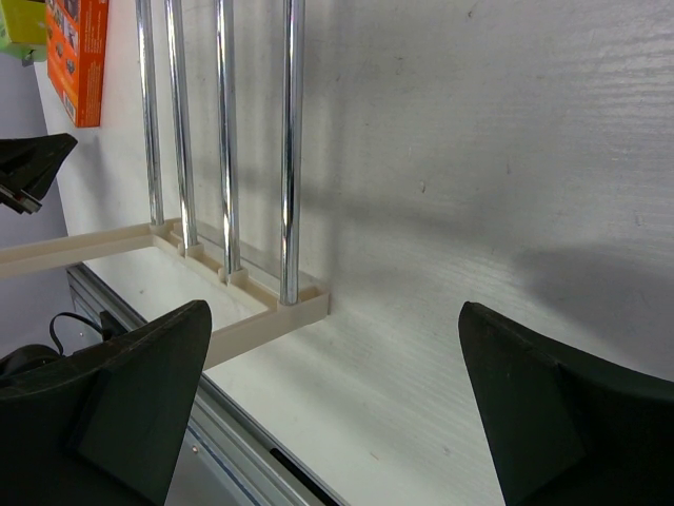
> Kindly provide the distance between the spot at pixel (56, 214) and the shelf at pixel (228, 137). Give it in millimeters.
about 647 mm
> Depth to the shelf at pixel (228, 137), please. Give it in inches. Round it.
about 9 in
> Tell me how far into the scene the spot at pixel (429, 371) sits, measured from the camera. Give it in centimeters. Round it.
about 20 cm
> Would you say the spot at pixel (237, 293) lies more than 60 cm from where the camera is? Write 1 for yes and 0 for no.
0
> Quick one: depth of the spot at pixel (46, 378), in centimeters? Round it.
about 8 cm
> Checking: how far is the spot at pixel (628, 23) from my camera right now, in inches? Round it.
about 5 in
